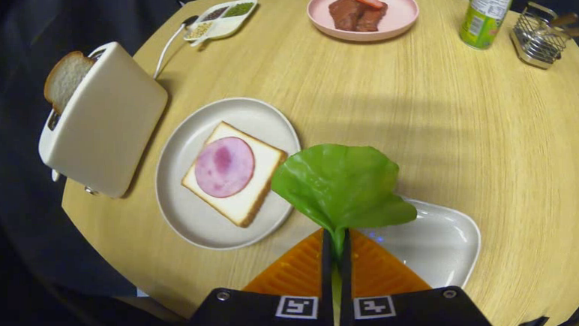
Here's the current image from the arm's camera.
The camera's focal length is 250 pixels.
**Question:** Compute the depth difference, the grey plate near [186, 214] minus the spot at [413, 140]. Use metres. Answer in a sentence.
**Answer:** Relative to the spot at [413, 140], the grey plate near [186, 214] is further back by 0.042 metres.

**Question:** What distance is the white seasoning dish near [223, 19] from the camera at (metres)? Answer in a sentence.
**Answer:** From the viewpoint of this photo, the white seasoning dish near [223, 19] is 0.449 metres away.

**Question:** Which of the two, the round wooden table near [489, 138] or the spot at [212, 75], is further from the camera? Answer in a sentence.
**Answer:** For the round wooden table near [489, 138] versus the spot at [212, 75], the deeper object is the spot at [212, 75].

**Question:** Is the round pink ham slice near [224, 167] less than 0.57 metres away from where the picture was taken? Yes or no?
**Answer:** Yes.

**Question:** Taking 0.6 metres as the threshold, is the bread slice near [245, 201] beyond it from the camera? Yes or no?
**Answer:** No.

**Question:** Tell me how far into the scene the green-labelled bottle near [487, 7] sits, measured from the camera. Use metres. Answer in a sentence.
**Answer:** The depth of the green-labelled bottle near [487, 7] is 0.183 metres.

